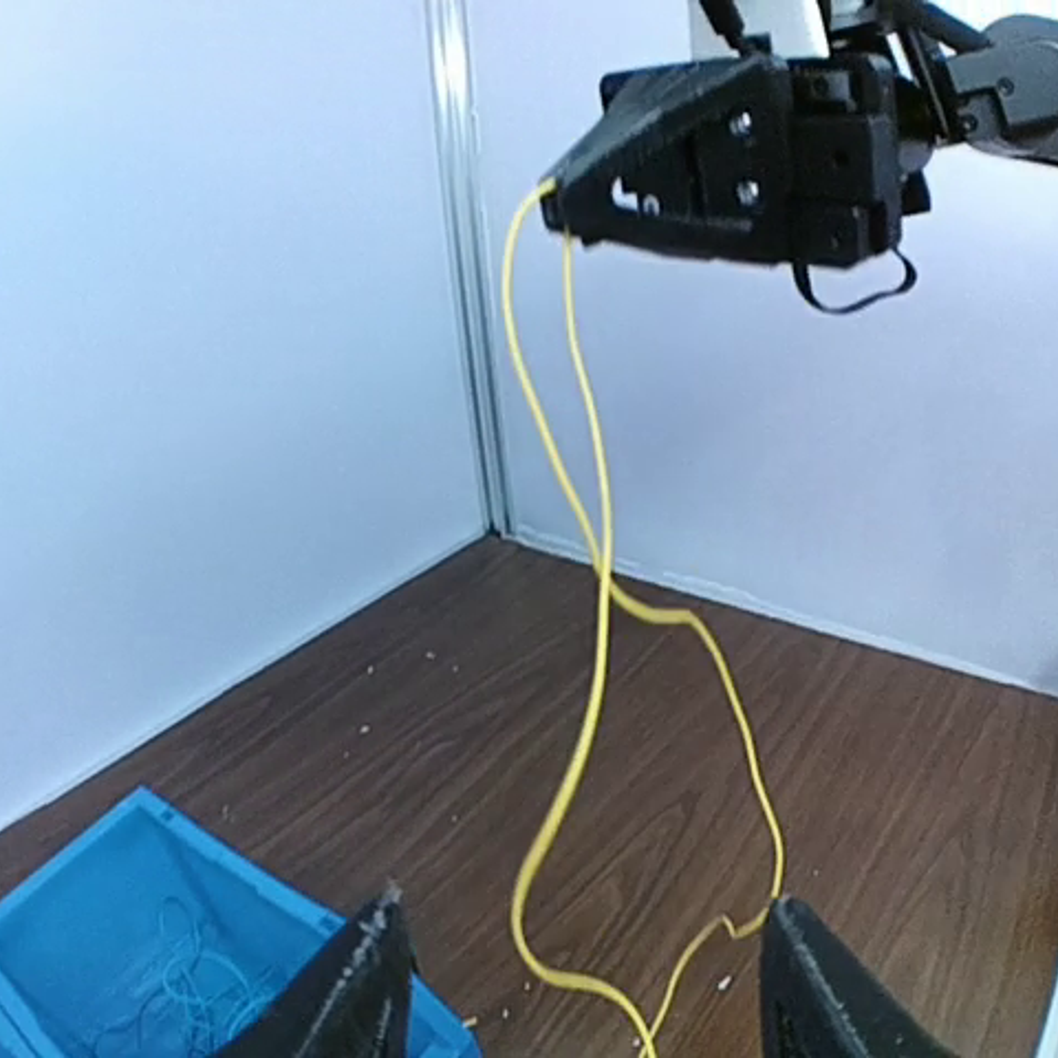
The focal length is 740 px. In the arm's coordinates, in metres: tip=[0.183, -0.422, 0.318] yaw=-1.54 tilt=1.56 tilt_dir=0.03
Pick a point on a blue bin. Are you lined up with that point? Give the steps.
Blue bin: pixel (148, 942)
Spot straight below the gripper: below the picture
Error right in the picture ≈ -0.289 m
Error up in the picture ≈ 0.166 m
Picture right, in the arm's axes = (cos(yaw), sin(yaw)) = (cos(-1.54), sin(-1.54)) = (0.031, -1.000)
Picture up, in the arm's axes = (-sin(yaw), cos(yaw)) = (1.000, 0.031)
Move = error right × picture right + error up × picture up = -0.289 × (0.031, -1.000) + 0.166 × (1.000, 0.031) = (0.157, 0.294) m
New position = tip + move = (0.183, -0.422) + (0.157, 0.294) = (0.340, -0.128) m
Length of the move = √(0.157² + 0.294²) = 0.333 m
Lined up (within 0.02 m)? 0.333 ≥ 0.02, so no
